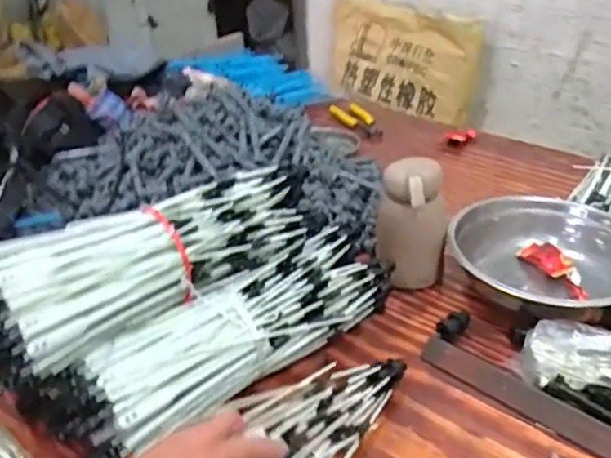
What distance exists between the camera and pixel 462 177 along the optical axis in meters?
1.10

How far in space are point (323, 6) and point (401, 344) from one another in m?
2.21

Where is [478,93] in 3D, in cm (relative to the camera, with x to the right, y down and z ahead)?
(58.6, -46.0, 216.7)

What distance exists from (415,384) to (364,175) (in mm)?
474

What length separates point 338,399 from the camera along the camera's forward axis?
1.836 ft

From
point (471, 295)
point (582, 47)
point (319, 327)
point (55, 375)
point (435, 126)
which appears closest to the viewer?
point (55, 375)

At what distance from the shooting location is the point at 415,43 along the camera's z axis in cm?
212.5

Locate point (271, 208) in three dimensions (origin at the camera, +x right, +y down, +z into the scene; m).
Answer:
(-0.034, -0.020, 0.640)

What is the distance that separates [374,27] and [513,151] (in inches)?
53.53

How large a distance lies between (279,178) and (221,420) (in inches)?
9.86

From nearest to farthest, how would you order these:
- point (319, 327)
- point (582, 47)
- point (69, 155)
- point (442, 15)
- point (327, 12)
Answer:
point (319, 327) → point (69, 155) → point (582, 47) → point (442, 15) → point (327, 12)

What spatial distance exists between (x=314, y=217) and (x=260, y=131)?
14.78 inches

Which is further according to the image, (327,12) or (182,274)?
(327,12)

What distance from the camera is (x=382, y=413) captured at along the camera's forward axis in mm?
589

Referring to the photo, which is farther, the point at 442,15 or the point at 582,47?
the point at 442,15

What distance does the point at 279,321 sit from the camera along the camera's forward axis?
23.18 inches

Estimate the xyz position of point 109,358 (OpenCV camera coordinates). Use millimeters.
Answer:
(-167, 110, 547)

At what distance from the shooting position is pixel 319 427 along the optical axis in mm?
543

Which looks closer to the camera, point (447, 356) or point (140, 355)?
point (140, 355)

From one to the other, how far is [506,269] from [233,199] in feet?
1.23

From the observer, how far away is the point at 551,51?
1.99 metres

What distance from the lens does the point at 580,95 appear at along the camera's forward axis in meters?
2.00

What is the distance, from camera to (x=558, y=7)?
1.93 m
